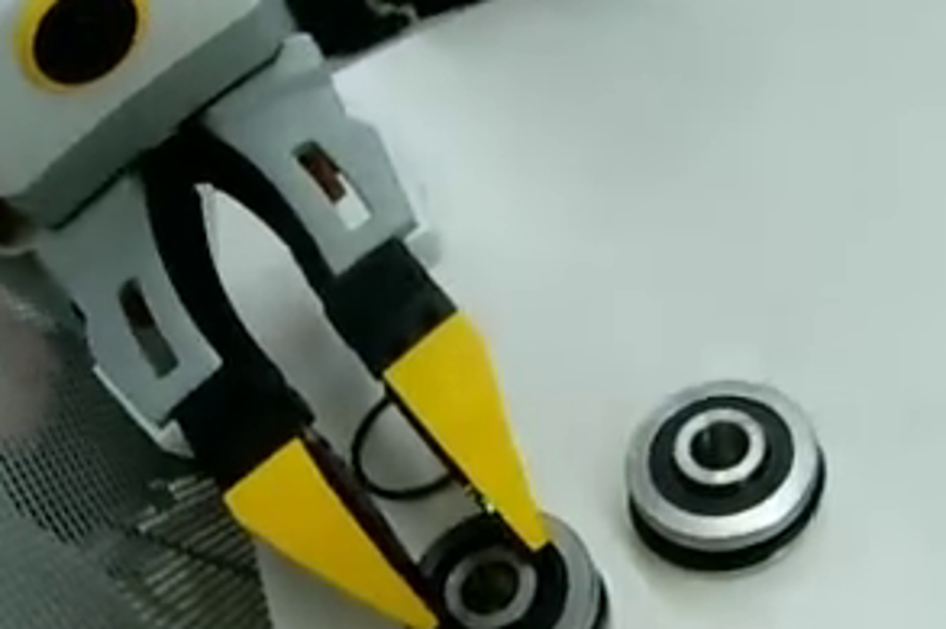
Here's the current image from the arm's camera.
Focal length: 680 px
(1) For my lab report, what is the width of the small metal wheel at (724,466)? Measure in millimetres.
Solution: 41 mm or so.
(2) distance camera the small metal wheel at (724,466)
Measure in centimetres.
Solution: The small metal wheel at (724,466) sits about 13.9 cm away.
